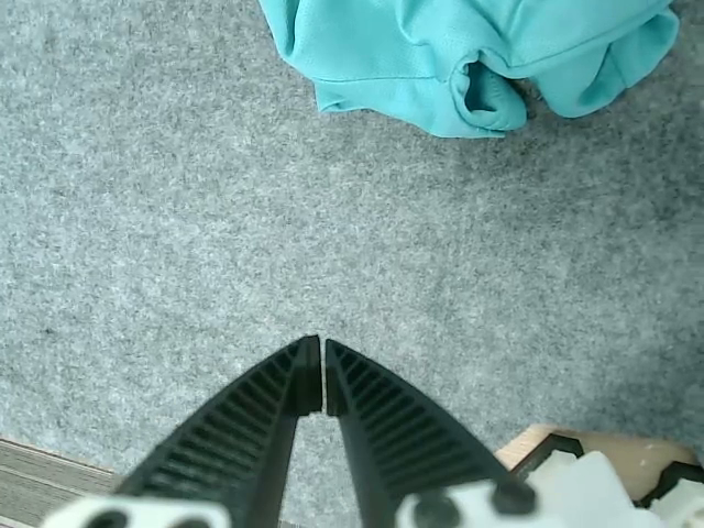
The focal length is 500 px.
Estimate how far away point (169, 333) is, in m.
0.273
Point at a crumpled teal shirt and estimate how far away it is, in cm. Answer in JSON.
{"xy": [440, 50], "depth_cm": 18.3}
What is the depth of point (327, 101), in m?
0.223
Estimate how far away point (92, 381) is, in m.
0.288
